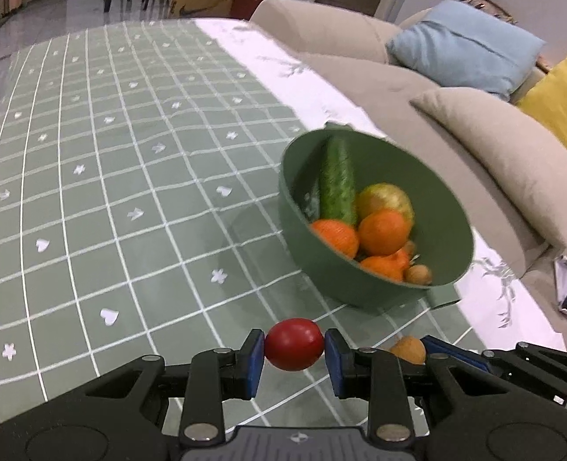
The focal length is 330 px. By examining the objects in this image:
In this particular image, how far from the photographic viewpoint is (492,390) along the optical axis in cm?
6.7

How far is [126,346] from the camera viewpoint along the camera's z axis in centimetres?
21.5

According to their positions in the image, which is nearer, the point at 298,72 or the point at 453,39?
the point at 298,72

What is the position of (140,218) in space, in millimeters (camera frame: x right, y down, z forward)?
(-137, -14, 293)

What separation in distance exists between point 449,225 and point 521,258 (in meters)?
0.276

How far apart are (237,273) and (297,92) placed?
395 millimetres

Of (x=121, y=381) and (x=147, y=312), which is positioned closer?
(x=121, y=381)

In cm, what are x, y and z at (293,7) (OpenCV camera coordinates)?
(2.0, -67.2, 81.3)

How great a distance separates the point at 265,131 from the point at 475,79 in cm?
75.8

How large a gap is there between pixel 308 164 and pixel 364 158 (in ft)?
0.224

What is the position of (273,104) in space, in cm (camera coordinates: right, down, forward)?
(-1.7, -20.1, 49.4)

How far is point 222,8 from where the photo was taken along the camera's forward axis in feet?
6.727

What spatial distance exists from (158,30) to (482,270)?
83.9 cm

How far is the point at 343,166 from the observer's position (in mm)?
306

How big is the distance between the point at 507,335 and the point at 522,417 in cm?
35.0

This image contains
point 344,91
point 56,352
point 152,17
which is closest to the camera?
point 56,352

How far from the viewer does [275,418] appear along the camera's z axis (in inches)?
8.17

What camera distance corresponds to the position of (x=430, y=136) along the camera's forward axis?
22.62 inches

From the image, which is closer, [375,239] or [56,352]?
[56,352]

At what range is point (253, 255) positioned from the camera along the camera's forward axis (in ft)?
0.975

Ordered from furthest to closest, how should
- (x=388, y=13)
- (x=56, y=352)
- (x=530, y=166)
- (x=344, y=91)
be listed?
(x=388, y=13) > (x=344, y=91) > (x=530, y=166) > (x=56, y=352)

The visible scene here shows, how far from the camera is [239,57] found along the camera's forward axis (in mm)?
610

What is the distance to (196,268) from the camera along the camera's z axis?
0.897 ft
